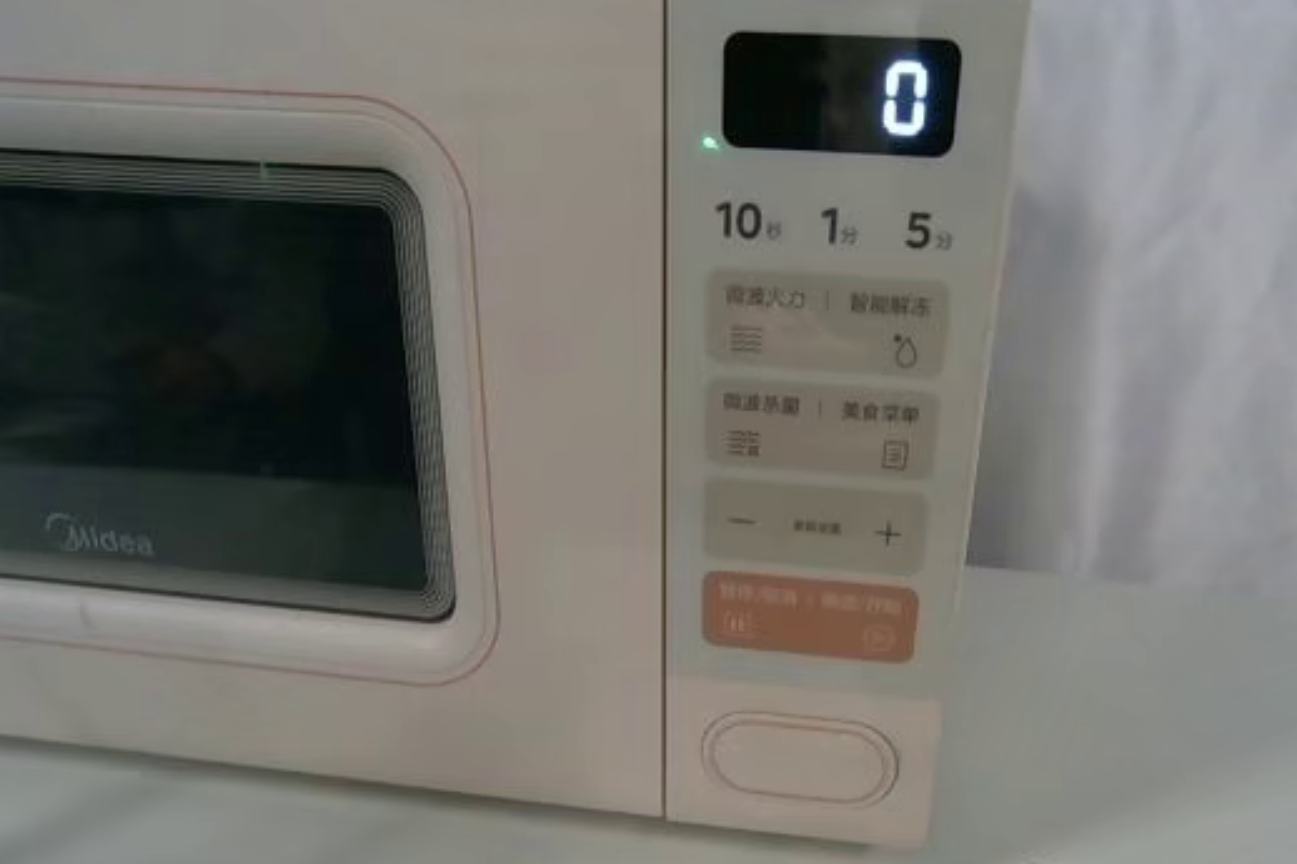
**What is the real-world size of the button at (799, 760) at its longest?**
5.7 centimeters

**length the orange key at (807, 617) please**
5.8 centimeters

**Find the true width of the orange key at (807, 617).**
2.3 centimeters

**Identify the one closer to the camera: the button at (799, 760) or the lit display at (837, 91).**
the lit display

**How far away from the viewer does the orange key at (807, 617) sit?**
27.1 centimeters

